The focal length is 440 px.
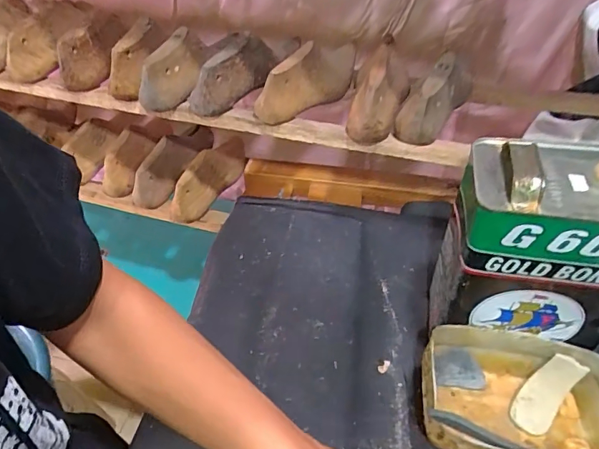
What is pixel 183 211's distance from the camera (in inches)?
28.78

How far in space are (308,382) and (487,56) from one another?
648mm

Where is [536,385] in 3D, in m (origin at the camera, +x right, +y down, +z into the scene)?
(0.258, 0.176, 0.508)

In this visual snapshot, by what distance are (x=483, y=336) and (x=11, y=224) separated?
0.466 m

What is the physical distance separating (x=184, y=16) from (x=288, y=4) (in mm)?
240

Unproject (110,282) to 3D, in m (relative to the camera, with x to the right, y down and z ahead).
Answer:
(-0.147, 0.045, 0.335)

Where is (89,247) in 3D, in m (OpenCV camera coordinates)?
(-0.157, 0.017, 0.320)

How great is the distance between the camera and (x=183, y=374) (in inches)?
13.17

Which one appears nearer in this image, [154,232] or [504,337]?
[504,337]

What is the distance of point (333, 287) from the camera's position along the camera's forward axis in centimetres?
62.2

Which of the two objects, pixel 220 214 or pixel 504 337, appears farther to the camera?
pixel 220 214

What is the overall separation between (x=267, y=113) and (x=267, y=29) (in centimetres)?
26.6

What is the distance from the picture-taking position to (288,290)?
0.607 meters

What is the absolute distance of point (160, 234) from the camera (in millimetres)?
949

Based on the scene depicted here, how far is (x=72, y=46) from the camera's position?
0.604 m

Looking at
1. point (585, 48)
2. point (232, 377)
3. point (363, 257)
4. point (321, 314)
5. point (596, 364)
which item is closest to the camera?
point (232, 377)

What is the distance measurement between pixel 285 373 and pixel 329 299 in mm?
121

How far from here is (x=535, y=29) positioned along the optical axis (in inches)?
31.87

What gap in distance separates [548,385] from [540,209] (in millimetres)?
226

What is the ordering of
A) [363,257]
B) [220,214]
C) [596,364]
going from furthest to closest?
[220,214] > [363,257] > [596,364]

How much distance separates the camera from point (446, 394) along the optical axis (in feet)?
1.666

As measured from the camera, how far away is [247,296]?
597 mm

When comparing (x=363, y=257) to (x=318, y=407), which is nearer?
(x=318, y=407)
